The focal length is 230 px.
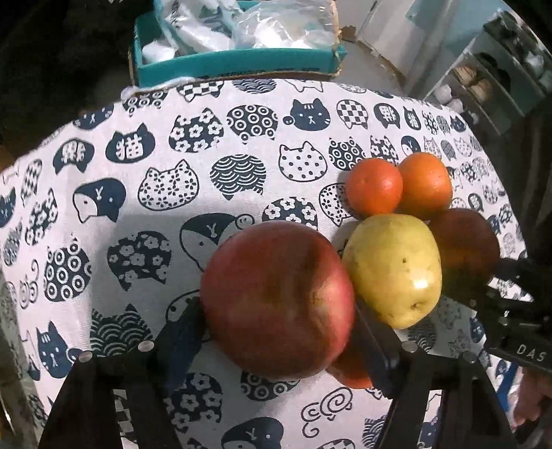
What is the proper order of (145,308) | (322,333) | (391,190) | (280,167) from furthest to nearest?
(280,167)
(391,190)
(145,308)
(322,333)

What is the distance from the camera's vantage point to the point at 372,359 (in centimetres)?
7.2

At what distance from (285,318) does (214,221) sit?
0.282 feet

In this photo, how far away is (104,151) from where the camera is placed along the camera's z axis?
127 millimetres

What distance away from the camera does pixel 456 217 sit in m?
0.13

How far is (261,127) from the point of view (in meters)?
0.17

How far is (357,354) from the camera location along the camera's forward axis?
0.10m

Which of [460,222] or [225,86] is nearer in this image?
[460,222]

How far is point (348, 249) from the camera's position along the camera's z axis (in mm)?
121

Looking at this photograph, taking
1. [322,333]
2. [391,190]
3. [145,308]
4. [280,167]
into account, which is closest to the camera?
[322,333]

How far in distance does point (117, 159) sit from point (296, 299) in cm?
14.9

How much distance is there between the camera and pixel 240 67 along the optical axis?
0.897ft

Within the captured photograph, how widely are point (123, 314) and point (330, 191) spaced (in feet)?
0.55

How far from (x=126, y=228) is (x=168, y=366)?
94 millimetres

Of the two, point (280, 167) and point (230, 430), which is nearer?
point (230, 430)

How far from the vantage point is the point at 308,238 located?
0.300 ft

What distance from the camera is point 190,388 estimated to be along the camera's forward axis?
9.8 centimetres

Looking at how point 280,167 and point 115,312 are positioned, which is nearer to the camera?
point 115,312

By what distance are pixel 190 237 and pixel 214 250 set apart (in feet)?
0.06

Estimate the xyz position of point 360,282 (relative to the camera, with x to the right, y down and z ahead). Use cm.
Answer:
(4.2, 2.9, 10.6)

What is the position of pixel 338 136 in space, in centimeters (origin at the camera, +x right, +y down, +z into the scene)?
(5.7, -8.1, 19.6)

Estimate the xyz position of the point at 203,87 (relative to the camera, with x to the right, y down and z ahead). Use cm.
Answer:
(-6.0, -11.5, 16.0)

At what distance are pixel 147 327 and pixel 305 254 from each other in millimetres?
94
